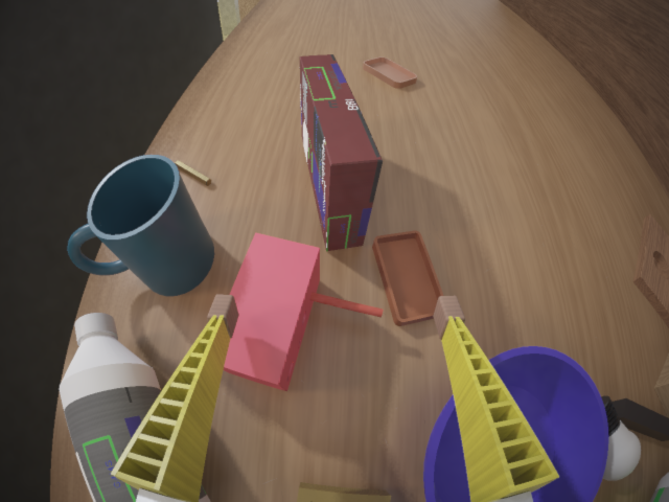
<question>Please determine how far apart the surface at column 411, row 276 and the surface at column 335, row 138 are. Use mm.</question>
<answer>117</answer>
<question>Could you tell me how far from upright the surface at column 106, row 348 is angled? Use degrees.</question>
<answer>36</answer>
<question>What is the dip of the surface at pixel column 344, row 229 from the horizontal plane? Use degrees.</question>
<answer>90</answer>
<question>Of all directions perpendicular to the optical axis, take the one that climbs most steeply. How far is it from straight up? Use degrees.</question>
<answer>60</answer>
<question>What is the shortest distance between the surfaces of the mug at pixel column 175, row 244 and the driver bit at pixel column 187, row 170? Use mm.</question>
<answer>41</answer>
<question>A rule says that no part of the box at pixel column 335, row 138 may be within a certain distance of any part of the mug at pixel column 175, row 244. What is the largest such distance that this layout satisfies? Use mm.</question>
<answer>87</answer>
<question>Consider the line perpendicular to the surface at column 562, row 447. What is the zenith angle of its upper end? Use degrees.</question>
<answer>69</answer>
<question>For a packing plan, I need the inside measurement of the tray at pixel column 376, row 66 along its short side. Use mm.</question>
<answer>41</answer>
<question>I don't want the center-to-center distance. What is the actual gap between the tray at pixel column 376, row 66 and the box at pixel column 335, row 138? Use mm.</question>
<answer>135</answer>
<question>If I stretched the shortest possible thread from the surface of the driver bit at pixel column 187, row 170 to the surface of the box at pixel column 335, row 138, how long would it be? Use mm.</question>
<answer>90</answer>
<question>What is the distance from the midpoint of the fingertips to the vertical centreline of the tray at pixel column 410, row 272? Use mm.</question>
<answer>73</answer>
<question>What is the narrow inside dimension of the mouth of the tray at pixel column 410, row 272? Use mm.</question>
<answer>34</answer>
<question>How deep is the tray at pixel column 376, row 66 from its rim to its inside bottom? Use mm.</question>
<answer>8</answer>
